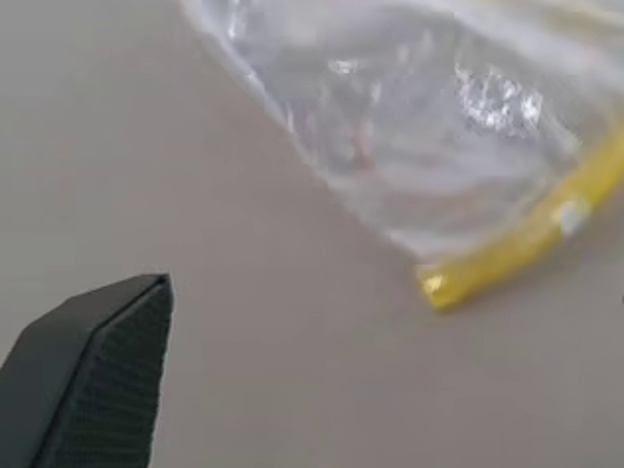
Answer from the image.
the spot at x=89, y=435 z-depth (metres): 0.070
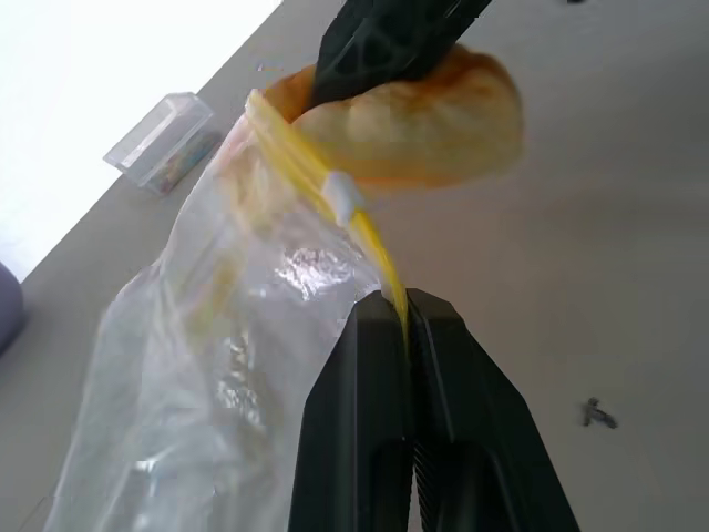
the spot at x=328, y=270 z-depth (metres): 0.127
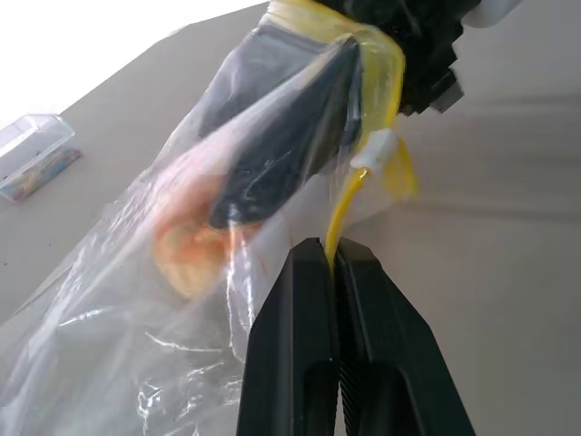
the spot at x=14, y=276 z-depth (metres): 0.294
